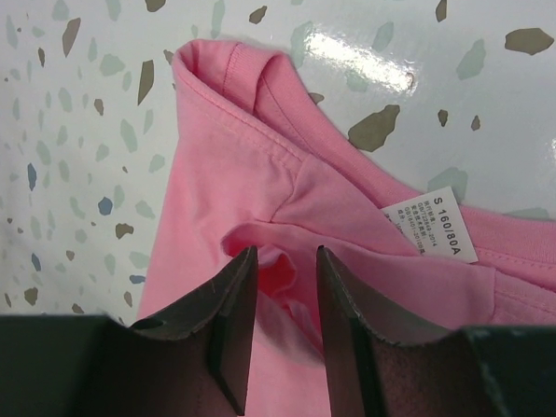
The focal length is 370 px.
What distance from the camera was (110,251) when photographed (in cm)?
25.5

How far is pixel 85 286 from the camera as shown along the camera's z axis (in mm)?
279

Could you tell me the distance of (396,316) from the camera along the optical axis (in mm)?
77

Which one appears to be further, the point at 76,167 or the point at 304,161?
the point at 76,167

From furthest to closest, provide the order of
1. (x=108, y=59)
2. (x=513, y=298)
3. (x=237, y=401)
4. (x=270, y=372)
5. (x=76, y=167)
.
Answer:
(x=76, y=167), (x=108, y=59), (x=270, y=372), (x=513, y=298), (x=237, y=401)

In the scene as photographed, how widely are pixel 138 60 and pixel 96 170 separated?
81 mm

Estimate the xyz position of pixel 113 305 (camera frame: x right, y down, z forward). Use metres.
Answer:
(-0.118, 0.070, 0.265)

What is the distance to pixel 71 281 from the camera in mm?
287

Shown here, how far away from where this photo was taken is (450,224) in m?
0.142

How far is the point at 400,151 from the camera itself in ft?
0.485

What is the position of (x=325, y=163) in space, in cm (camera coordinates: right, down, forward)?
(2.0, -1.9, 15.4)

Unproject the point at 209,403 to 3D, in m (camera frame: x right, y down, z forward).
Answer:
(-0.012, 0.035, 0.066)

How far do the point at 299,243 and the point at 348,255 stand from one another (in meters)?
0.023

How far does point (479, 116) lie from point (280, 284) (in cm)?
10.7

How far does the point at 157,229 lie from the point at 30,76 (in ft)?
0.517

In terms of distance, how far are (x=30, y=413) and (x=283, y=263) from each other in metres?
0.141

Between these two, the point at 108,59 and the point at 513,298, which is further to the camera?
the point at 108,59

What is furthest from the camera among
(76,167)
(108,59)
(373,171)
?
(76,167)

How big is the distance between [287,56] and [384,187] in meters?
0.073

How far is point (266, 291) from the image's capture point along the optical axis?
17.0cm

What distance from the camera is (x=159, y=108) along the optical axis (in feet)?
0.690

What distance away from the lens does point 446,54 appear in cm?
13.4

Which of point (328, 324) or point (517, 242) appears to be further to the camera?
point (517, 242)
